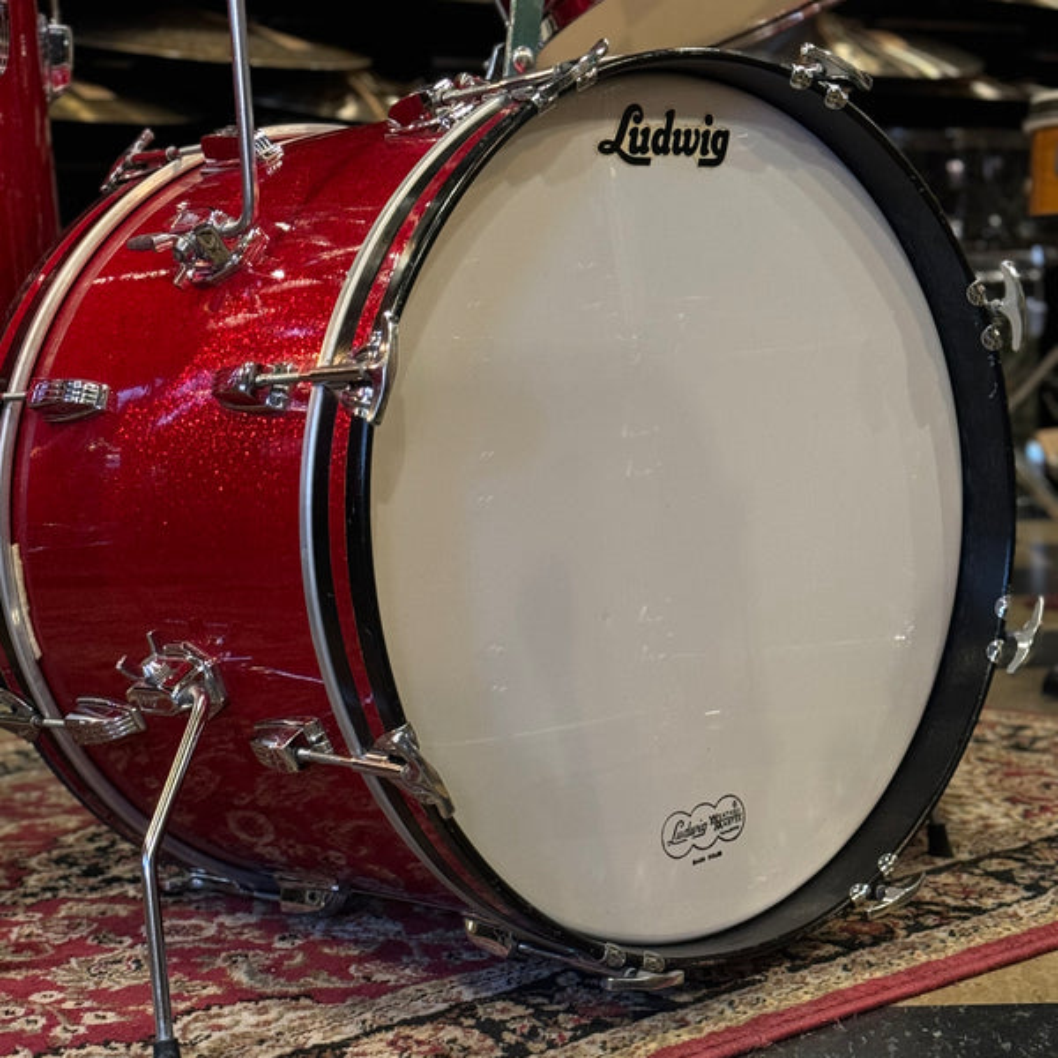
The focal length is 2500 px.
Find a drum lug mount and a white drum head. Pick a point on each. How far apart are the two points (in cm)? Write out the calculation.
Drum lug mount: at (579, 960), depth ≈ 140.7 cm
White drum head: at (667, 512), depth ≈ 144.8 cm
Offset in the image plane ≈ 25.7 cm
Depth offset = 144.8 − 140.7 = 4.1 cm
Straight-line distance = √(offset in the image plane² + depth offset²) = √(25.7² + 4.1²) = 26.0 cm
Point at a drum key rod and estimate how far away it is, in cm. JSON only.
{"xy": [152, 877], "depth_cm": 139.9}
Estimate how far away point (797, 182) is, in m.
1.511
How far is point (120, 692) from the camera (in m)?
1.472
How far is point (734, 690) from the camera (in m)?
1.492
